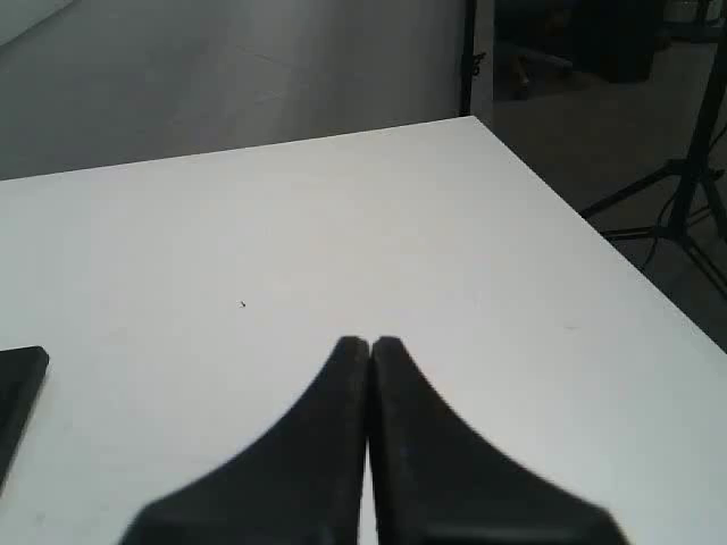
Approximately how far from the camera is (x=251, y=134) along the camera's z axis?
106.4cm

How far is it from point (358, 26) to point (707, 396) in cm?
91.3

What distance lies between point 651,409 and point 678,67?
3482 millimetres

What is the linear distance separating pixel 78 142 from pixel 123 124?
8.0 cm

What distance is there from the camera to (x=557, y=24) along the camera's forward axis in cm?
332.9

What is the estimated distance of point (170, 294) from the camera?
1.410ft

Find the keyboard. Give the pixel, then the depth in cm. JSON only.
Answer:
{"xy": [21, 380], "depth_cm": 34.4}

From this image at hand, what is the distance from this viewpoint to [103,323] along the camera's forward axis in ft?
1.334

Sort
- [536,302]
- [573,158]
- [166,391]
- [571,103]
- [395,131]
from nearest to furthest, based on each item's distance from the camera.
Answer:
[166,391], [536,302], [395,131], [573,158], [571,103]

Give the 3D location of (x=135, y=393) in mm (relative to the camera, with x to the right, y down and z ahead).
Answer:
(-141, 89, 350)

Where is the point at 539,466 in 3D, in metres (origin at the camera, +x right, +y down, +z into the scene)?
(0.091, 0.112, 0.293)

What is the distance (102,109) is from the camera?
0.965 m

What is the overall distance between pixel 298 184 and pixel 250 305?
7.43 inches

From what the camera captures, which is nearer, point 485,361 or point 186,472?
point 186,472

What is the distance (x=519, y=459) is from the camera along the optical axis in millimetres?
297

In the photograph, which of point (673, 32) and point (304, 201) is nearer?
point (304, 201)

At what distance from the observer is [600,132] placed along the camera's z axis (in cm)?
251.5

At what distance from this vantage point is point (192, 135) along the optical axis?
1.030 meters
